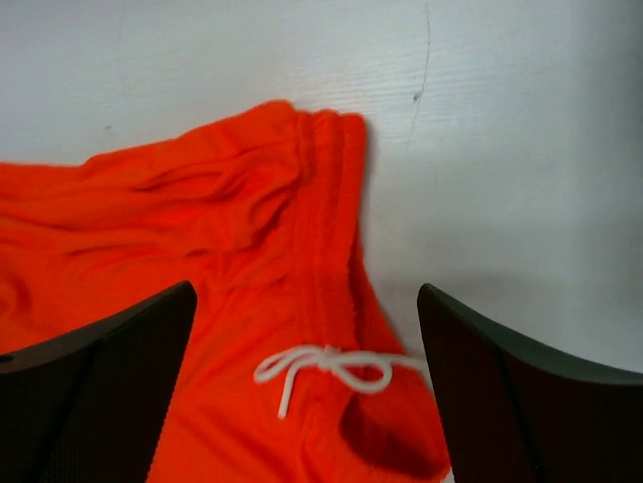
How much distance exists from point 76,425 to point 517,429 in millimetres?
86

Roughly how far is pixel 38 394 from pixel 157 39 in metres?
0.32

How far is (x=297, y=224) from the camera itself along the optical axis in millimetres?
297

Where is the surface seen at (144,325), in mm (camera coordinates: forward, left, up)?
(107, 48, -21)

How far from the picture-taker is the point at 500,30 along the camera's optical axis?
0.25 m

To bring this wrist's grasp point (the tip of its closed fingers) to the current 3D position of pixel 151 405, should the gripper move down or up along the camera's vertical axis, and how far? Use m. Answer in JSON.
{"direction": "down", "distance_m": 0.028}

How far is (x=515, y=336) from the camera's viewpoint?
95mm

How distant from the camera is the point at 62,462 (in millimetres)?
75

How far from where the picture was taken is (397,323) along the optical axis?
0.30 m

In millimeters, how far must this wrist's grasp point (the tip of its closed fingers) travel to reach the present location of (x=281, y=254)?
158

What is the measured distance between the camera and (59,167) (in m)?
0.36

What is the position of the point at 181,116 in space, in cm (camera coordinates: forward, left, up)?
(31.9, 11.4, 10.7)

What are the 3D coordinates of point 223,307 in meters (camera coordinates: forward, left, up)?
(0.335, 0.084, -0.051)

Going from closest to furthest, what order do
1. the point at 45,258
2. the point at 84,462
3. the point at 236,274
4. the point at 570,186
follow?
1. the point at 84,462
2. the point at 570,186
3. the point at 236,274
4. the point at 45,258

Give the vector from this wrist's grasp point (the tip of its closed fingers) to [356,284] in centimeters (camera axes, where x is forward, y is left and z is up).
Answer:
(14.9, -3.2, -1.1)

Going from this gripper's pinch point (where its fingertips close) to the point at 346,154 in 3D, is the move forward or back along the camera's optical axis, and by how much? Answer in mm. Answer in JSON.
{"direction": "forward", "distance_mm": 128}

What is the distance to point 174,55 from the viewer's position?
12.25 inches

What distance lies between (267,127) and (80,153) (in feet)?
0.64

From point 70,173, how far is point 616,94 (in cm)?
42.8

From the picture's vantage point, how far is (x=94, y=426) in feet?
0.28

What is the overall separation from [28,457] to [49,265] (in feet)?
1.27

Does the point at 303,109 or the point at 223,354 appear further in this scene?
the point at 223,354

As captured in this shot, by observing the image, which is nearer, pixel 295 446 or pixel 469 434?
pixel 469 434

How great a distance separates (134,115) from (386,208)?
0.23 metres

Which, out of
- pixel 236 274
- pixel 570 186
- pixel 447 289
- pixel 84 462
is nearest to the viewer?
pixel 84 462

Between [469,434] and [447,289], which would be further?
[447,289]

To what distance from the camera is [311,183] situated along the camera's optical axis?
28.6 cm
